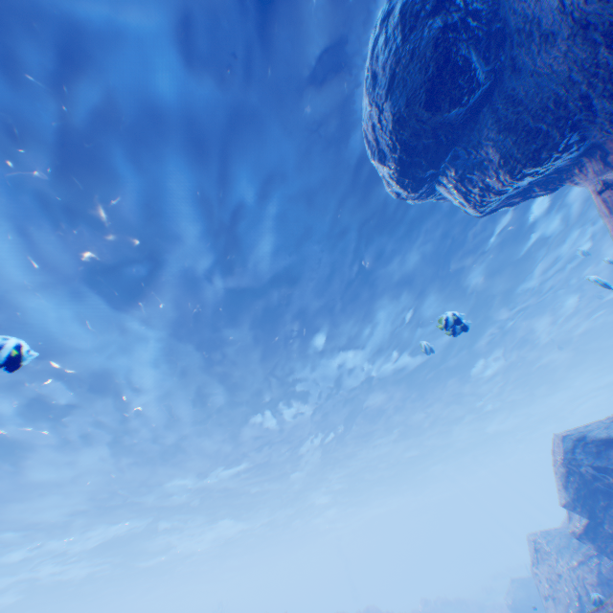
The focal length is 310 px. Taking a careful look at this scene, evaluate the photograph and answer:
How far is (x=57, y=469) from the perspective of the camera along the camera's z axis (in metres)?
15.9

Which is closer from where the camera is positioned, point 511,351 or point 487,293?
point 487,293

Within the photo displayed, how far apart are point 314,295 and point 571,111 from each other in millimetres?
9228

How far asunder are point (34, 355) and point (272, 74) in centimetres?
735

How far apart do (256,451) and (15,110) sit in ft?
69.5

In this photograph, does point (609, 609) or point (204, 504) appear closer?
point (609, 609)

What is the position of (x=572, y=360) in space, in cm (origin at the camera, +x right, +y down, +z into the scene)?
(2504, 510, 2888)

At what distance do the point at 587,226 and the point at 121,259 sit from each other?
20.2 m

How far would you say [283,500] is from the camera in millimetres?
32688

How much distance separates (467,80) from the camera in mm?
4664

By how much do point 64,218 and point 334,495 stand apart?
40829mm

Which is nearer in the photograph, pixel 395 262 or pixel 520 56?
pixel 520 56

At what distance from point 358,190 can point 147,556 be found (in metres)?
41.6

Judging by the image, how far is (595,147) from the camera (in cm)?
482

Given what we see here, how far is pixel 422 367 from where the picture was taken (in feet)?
66.6

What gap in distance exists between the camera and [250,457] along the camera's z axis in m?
22.1

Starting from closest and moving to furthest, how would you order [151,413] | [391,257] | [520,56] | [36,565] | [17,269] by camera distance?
[520,56] < [17,269] < [391,257] < [151,413] < [36,565]

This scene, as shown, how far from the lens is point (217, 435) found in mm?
18391

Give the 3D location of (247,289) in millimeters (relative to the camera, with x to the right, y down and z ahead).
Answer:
(-2180, -620, 11344)

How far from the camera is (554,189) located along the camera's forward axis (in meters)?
5.98

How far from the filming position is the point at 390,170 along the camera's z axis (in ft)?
19.6

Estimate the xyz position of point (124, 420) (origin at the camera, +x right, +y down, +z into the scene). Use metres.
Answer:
(-8.68, 5.48, 14.66)

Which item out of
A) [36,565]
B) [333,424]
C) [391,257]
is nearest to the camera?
[391,257]
